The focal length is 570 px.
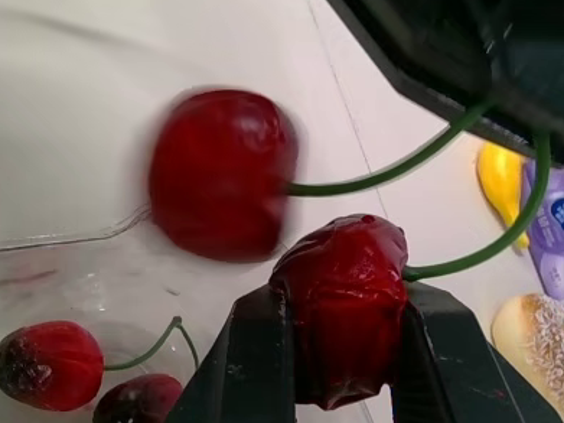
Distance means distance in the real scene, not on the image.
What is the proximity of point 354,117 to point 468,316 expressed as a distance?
318 mm

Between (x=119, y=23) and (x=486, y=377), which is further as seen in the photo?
(x=119, y=23)

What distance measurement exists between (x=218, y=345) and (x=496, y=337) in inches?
12.88

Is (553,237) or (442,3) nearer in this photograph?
(442,3)

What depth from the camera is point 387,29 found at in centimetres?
7.6

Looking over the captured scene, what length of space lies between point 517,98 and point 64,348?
0.516 feet

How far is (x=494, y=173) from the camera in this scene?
446 millimetres

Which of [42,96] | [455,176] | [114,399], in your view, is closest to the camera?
[114,399]

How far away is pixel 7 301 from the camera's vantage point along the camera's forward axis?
195mm

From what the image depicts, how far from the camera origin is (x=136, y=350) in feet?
0.68

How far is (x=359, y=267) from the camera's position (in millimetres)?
81

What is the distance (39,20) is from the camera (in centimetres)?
26.5

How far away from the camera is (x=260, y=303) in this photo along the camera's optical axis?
0.08m

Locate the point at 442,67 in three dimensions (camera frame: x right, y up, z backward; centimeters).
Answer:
(2.0, 1.8, -7.3)

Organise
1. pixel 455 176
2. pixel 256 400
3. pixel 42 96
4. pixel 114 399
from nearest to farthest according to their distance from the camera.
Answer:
pixel 256 400
pixel 114 399
pixel 42 96
pixel 455 176

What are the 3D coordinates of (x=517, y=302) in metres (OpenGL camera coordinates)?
(0.154, -0.060, -0.367)

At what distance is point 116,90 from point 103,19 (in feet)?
0.14

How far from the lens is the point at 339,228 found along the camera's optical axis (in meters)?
0.09

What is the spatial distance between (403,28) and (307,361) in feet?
0.15

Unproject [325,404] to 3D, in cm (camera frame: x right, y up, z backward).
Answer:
(0.6, -2.9, -8.3)

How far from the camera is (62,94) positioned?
9.95 inches

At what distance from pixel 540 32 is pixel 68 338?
0.536 feet

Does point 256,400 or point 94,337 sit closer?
point 256,400
